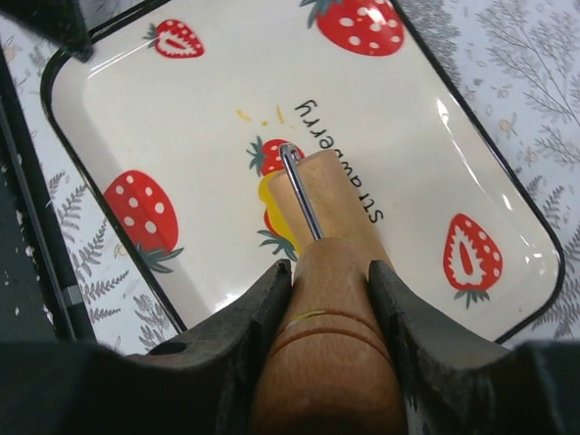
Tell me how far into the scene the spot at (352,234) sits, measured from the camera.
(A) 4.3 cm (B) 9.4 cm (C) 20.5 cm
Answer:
(C) 20.5 cm
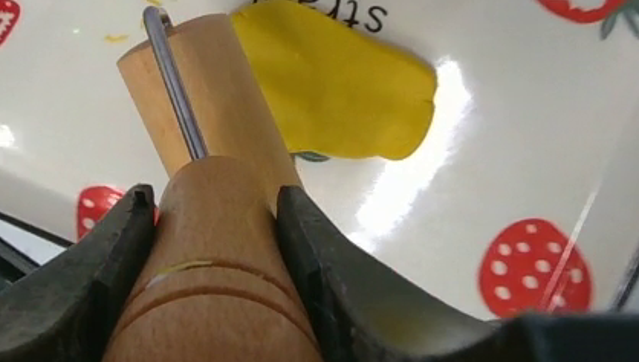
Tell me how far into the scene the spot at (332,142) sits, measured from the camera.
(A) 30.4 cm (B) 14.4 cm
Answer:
(A) 30.4 cm
